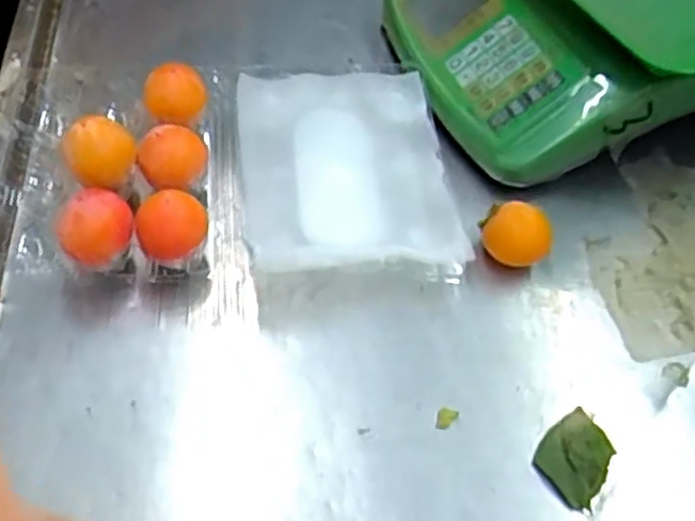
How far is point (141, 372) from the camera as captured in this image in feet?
1.447

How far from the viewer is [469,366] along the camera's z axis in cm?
46.4

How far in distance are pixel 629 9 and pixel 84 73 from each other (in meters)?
0.761

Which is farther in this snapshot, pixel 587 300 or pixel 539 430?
pixel 587 300

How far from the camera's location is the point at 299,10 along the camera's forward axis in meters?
0.688

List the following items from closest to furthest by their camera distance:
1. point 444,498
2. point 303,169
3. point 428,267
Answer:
1. point 444,498
2. point 428,267
3. point 303,169

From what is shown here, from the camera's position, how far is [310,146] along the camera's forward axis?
54.1 cm

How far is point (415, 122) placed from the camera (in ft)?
1.786

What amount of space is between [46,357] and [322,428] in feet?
0.587

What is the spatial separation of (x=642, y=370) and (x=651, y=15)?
0.727 metres

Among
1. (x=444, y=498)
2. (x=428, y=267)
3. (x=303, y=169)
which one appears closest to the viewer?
(x=444, y=498)

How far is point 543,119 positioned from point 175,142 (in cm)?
25.7

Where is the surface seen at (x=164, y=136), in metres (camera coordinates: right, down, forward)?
(-0.124, -0.085, 0.489)

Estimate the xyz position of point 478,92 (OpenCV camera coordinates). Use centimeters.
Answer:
(9.9, -12.7, 56.0)

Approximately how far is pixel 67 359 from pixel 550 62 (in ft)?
1.270

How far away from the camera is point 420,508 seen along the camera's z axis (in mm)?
410

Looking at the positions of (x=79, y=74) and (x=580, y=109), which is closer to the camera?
(x=580, y=109)

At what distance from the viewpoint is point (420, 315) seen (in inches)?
19.18

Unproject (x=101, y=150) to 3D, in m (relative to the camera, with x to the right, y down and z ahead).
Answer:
(-0.160, -0.072, 0.467)

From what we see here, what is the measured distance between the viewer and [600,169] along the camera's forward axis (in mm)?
570

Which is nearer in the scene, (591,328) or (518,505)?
(518,505)

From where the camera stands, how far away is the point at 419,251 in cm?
48.6

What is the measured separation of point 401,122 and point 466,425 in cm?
22.9
